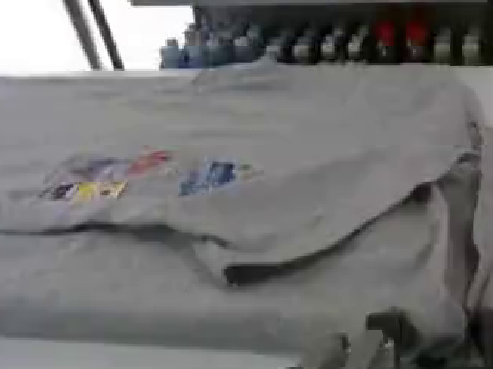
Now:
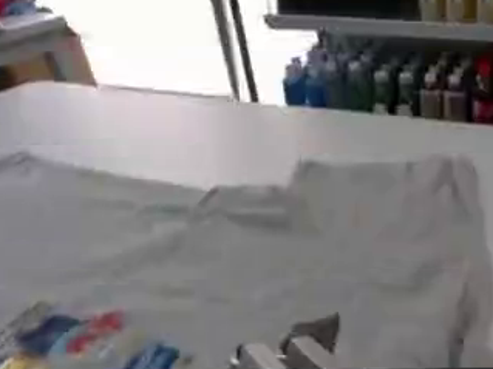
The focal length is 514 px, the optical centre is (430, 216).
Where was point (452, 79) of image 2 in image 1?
[351, 47]
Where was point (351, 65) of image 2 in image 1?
[237, 42]
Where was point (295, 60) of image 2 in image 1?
[172, 43]
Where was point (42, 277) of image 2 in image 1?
out of view
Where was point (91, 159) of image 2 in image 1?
out of view
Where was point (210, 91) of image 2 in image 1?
hidden
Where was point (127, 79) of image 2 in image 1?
out of view
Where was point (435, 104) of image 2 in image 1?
hidden
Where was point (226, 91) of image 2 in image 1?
hidden
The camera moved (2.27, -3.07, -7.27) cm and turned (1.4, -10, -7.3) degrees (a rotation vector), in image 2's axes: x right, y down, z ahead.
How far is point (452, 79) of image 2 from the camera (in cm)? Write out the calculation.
Match in image 1: (351, 47)
Lens distortion: small
Without the rotation = (351, 47) rotated by (-1.4, 10, 7.3) degrees = (462, 59)
Shift in y = 59 - 79 = -20 px
Pixels from centre = 59 - 216 = -157 px
Depth = (focal length * move down - pixels from centre * move ahead) / shift = (514 * (-3.07) - (-157) * (-7.27)) / (-20) = (-1577.98 - 1141.39) / (-20) = -2719.37 / (-20) = 136.0 cm
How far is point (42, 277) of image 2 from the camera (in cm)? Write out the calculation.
Match in image 1: out of view, so can't triangulate
Depth: about 38.9 cm
